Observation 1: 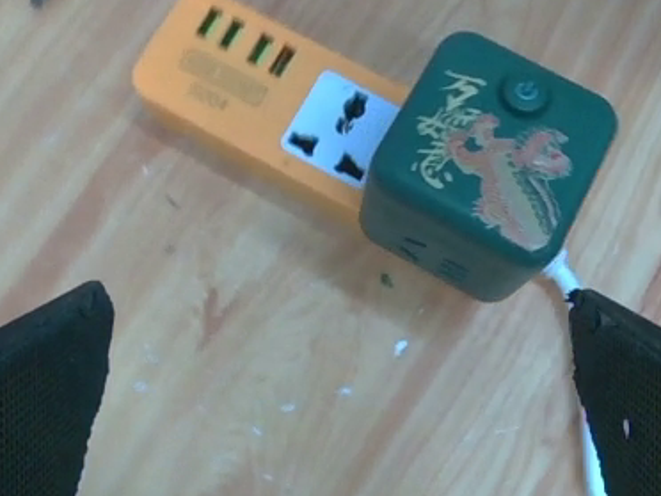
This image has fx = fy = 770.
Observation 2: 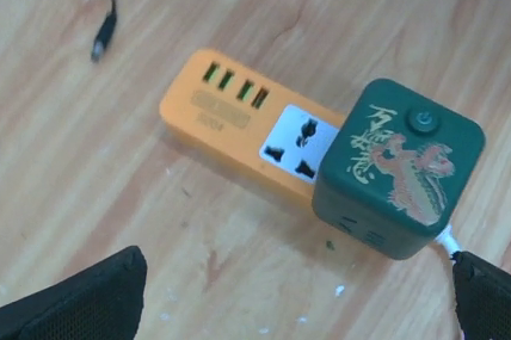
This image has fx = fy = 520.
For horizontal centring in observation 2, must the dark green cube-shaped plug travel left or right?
left

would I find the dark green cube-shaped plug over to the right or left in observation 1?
right

